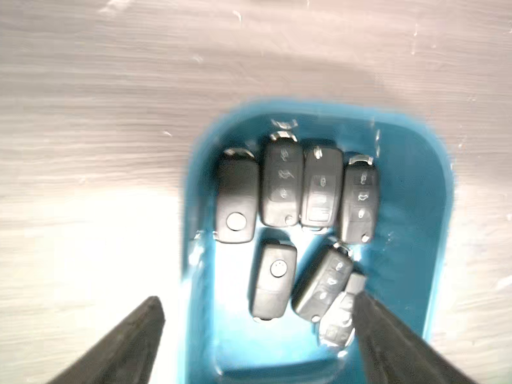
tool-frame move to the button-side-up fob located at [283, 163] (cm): right 2.1, then up 3.1, then forward 8.6
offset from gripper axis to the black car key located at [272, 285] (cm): right 1.5, then down 5.6
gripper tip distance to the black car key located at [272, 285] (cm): 8.3
